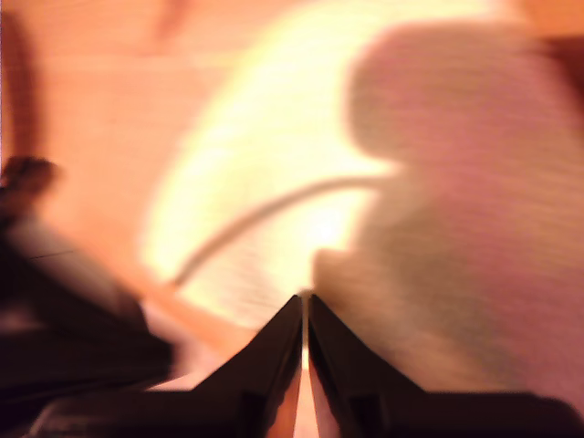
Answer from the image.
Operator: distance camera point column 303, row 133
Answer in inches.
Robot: Maybe 7.1 in.
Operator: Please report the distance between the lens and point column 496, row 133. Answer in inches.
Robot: Roughly 4.8 in from the viewpoint.
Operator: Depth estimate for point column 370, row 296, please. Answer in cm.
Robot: 16.7 cm or so.
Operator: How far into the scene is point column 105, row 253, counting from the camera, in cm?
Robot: Approximately 38.7 cm.
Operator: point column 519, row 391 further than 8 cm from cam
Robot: Yes.
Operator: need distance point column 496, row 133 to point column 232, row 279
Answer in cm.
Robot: Best guess: 16.3 cm.
